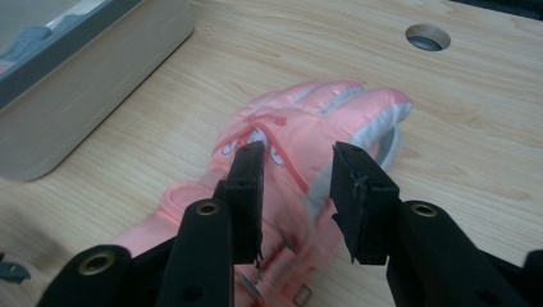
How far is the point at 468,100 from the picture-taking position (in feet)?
0.88

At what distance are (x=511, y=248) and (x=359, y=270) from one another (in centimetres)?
11.2

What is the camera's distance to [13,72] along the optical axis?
7.02 inches

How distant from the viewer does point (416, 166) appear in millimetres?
234

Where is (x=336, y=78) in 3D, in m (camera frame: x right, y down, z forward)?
(0.069, -0.079, 0.289)

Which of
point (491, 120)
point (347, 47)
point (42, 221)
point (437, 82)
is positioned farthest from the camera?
point (347, 47)

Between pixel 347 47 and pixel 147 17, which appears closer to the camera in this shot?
pixel 147 17

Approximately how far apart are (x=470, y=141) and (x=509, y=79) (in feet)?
0.32

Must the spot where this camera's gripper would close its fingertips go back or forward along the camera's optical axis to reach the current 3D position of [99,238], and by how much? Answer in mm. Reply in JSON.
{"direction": "forward", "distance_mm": 97}

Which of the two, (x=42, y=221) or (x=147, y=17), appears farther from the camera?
(x=147, y=17)

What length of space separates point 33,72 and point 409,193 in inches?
11.37

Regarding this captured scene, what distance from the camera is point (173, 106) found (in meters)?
0.27

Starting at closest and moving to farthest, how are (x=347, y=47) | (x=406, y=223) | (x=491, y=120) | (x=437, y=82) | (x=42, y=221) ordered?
(x=406, y=223)
(x=42, y=221)
(x=491, y=120)
(x=437, y=82)
(x=347, y=47)

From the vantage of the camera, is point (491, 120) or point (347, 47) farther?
point (347, 47)

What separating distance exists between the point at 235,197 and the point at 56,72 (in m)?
0.21

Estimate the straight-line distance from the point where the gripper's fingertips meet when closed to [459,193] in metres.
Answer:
0.18

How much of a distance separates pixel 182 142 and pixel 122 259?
8.04 inches

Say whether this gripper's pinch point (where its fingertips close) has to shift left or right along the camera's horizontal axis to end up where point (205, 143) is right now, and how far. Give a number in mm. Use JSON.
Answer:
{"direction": "left", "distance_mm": 68}

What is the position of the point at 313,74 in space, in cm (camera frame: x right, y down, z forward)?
(4.5, -8.4, 29.3)

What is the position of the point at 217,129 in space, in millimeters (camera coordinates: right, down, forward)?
(-49, -23, 258)

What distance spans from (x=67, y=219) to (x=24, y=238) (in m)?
0.03

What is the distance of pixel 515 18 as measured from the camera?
0.33 m

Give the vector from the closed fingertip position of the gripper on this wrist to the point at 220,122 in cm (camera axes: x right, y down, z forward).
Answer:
(-5.6, -3.9, 15.1)

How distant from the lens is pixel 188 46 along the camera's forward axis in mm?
320

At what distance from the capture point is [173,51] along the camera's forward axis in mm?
315

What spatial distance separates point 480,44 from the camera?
309 millimetres

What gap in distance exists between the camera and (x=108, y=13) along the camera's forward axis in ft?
0.71
